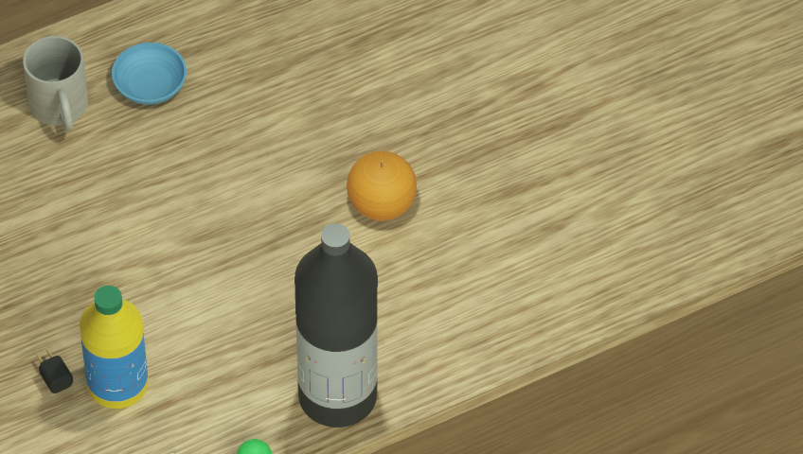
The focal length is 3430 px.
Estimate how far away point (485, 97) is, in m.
4.065
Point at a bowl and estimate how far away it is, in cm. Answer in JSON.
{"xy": [149, 73], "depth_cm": 407.6}
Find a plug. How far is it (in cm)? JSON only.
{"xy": [55, 373], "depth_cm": 380.9}
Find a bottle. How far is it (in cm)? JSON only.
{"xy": [114, 350], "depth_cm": 371.6}
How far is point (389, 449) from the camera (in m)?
4.633
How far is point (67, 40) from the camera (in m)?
4.005
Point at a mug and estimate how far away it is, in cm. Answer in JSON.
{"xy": [56, 81], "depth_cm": 397.0}
